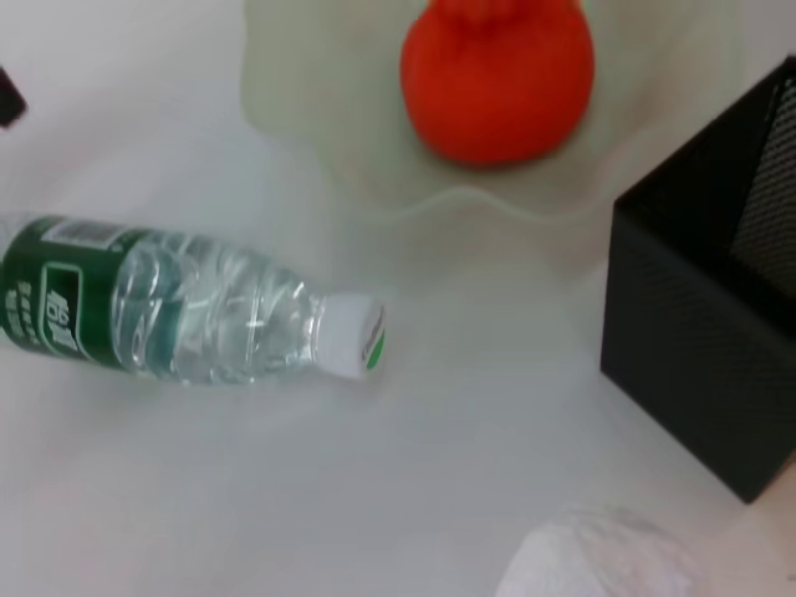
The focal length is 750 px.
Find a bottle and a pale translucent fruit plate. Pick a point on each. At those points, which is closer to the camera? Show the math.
Bottle: at (192, 310), depth ≈ 28.9 cm
Pale translucent fruit plate: at (321, 86), depth ≈ 38.1 cm
Comparison: 28.9 < 38.1
Closer to the camera: bottle
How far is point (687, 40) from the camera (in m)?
0.347
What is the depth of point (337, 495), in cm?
29.1
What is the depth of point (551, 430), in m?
0.287
